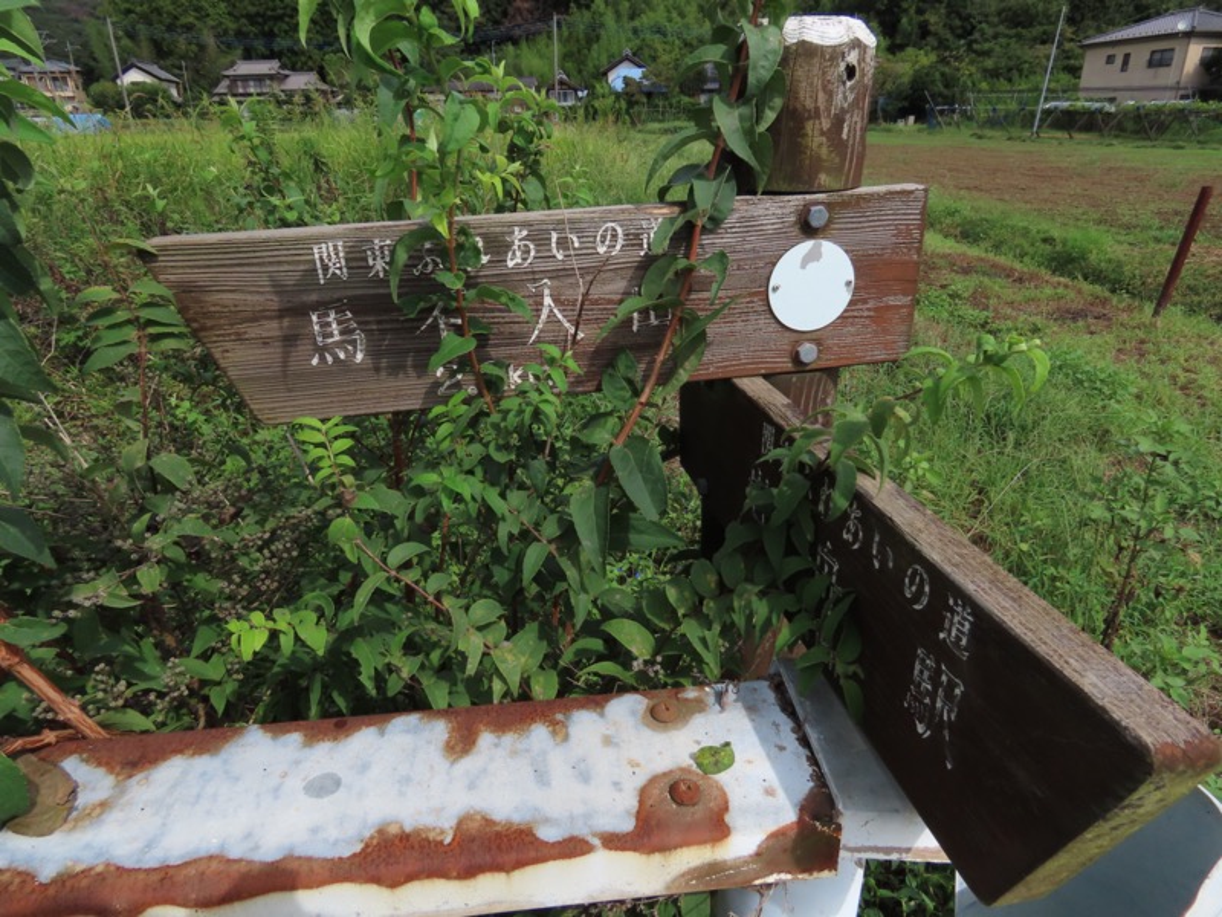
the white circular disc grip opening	7.4 centimetres
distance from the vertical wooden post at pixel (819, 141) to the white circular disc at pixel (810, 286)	12.6 centimetres
